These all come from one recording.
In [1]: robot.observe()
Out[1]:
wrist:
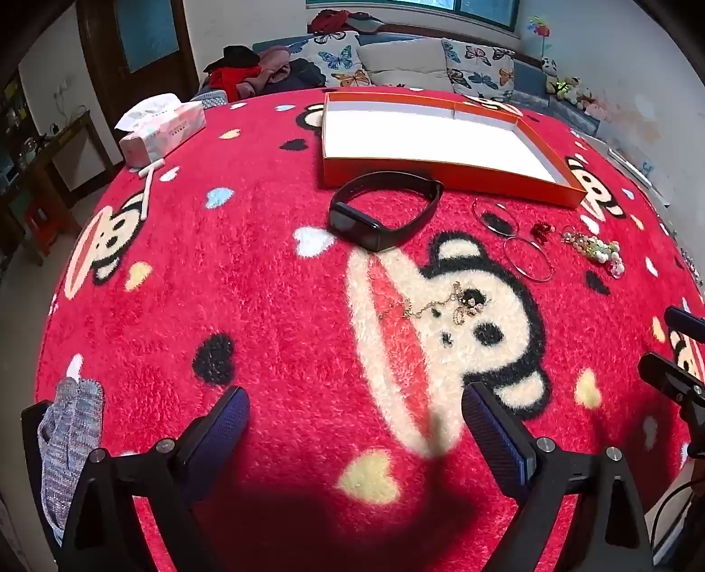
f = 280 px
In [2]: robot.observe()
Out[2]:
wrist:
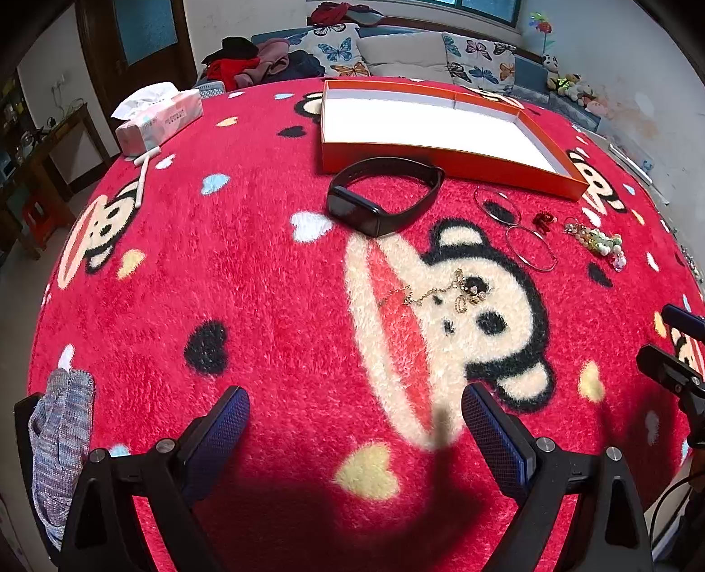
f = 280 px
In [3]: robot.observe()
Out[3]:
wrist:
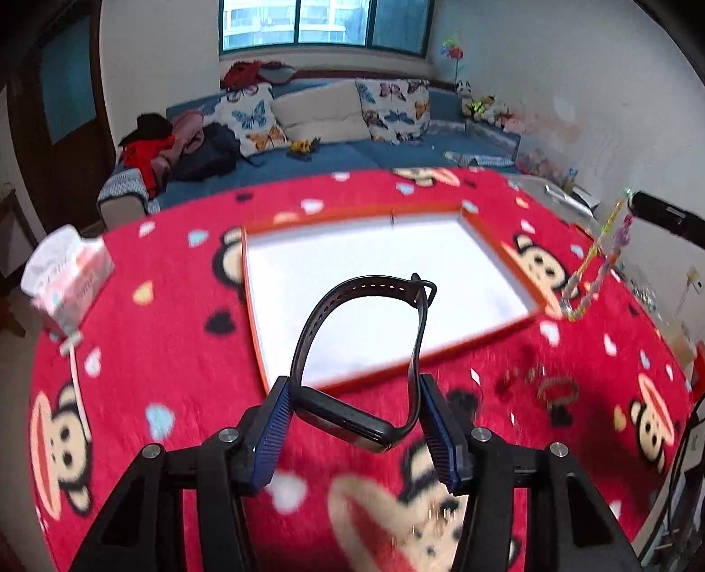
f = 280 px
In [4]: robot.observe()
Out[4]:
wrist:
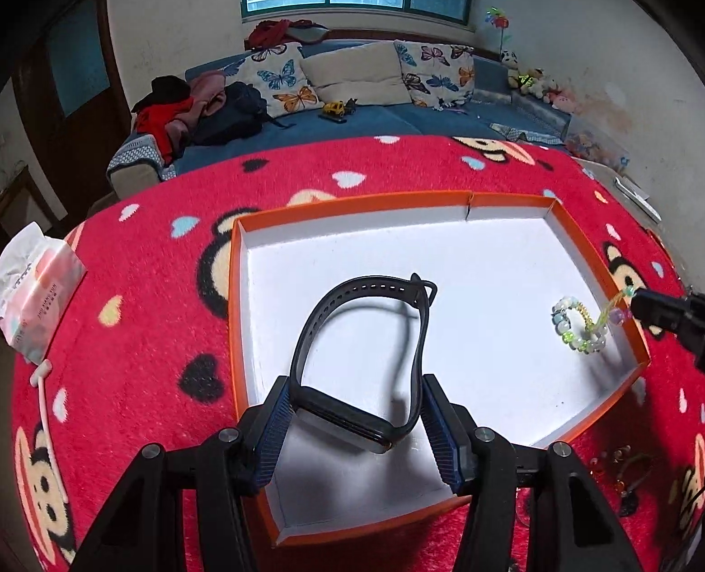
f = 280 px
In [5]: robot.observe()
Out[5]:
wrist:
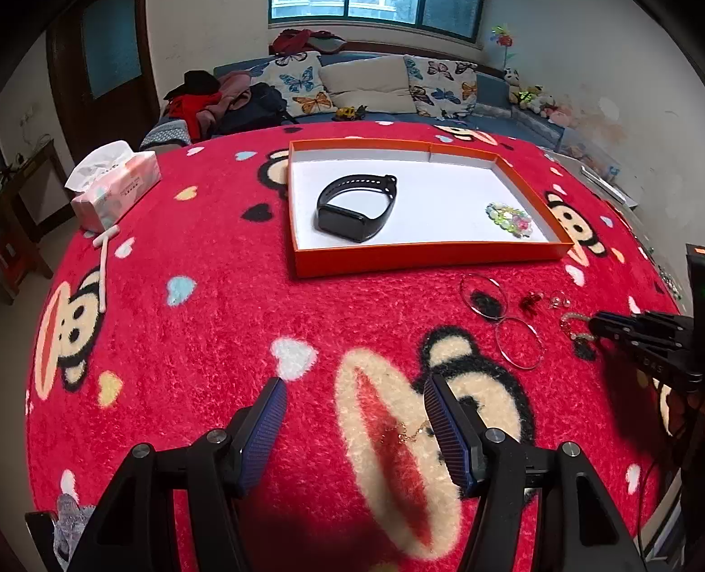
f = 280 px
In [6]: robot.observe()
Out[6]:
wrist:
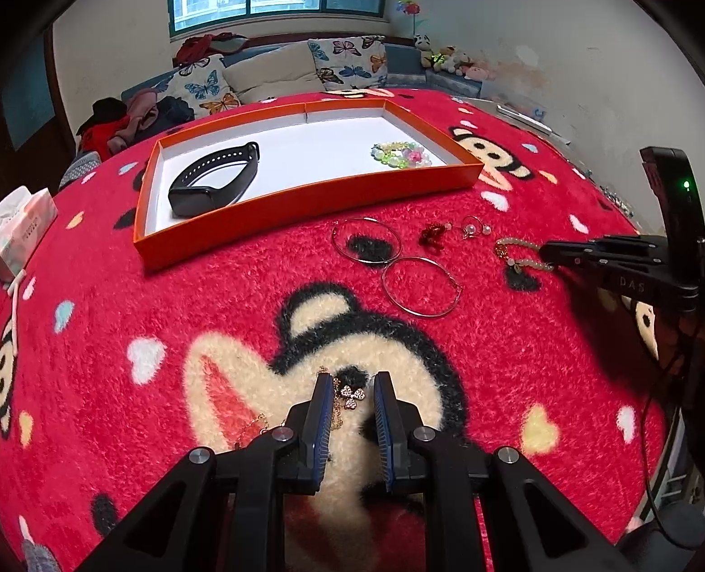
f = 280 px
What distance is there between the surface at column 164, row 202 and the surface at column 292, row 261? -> Around 15.1 centimetres.
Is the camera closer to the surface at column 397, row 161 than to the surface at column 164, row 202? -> No.
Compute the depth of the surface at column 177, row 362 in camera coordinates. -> Around 12.5 centimetres.
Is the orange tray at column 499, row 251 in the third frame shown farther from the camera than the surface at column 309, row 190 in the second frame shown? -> Yes.
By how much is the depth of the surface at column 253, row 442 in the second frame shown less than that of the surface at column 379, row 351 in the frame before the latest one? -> 6.4 centimetres.
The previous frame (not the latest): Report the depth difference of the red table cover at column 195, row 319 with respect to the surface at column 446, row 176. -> Around -14.4 centimetres.
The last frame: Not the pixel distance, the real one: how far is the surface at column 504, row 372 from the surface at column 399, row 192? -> Around 15.7 centimetres.
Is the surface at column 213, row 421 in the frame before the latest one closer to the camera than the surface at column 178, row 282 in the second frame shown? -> Yes.
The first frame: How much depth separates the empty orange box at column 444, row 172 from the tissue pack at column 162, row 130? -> Around 5.4 centimetres.
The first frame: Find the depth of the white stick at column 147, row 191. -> Around 25.1 centimetres.
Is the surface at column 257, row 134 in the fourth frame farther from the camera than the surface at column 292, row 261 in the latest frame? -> Yes.
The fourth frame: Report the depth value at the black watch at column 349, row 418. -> Around 9.7 centimetres.
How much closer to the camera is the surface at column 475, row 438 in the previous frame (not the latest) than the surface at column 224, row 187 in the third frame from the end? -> 18.6 centimetres.
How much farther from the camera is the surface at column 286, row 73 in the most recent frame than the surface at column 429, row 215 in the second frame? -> 112.8 centimetres.
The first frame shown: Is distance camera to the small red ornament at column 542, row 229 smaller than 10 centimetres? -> No.
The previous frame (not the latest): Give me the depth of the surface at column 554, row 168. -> Around 44.5 centimetres.
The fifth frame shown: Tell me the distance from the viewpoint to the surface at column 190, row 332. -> Around 17.9 centimetres.
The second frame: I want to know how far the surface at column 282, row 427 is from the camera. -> Around 12.2 centimetres.
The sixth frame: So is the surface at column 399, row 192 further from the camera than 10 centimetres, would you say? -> Yes.
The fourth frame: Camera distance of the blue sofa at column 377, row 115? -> Around 118.3 centimetres.
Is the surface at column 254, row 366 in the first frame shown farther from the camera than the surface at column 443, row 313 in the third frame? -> No.
